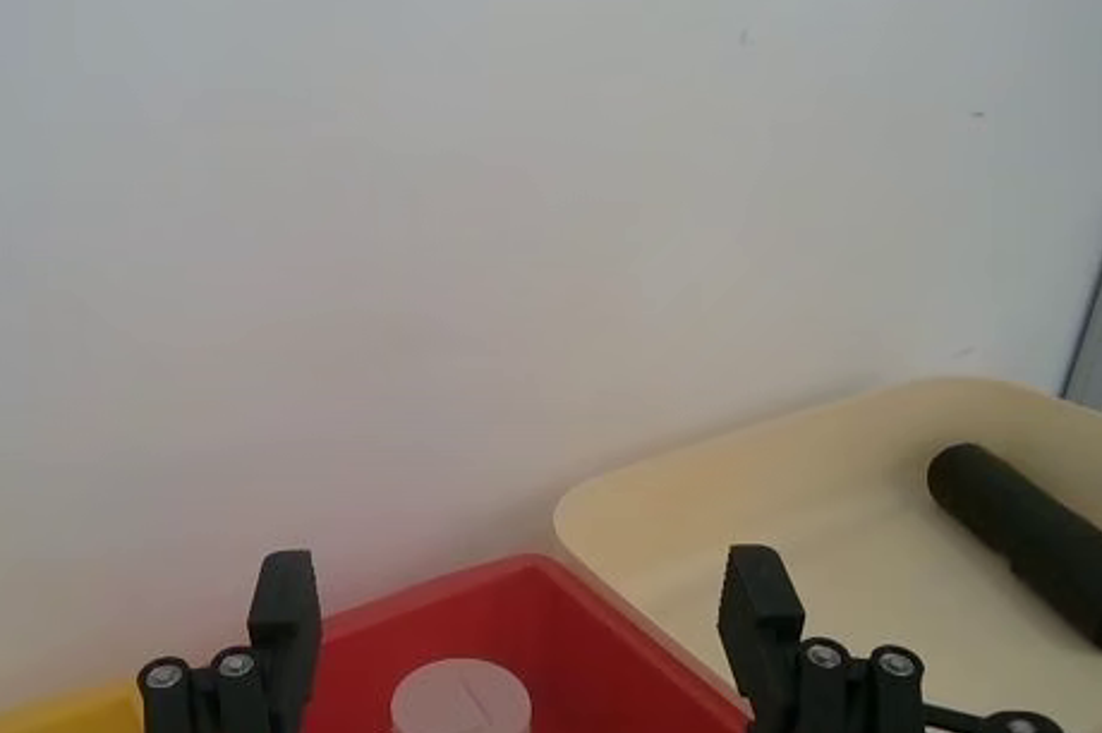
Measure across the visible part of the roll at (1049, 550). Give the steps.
Actual span ≈ 4.9 cm
Opposite edges: (1026, 584), (1076, 514)
Span in the image = √((1076 - 1026)² + (584 - 514)²) = 86 px
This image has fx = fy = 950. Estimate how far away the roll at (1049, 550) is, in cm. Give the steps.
Depth = focal length · actual span / span in the image = 950 · 4.9 / 86 = 54.1 cm
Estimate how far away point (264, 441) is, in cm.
39.0
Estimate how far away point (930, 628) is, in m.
0.548
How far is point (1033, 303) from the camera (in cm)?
73.4
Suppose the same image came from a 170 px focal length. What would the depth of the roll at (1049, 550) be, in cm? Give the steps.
Depth = focal length · actual span / span in the image = 170 · 4.9 / 86 = 9.7 cm
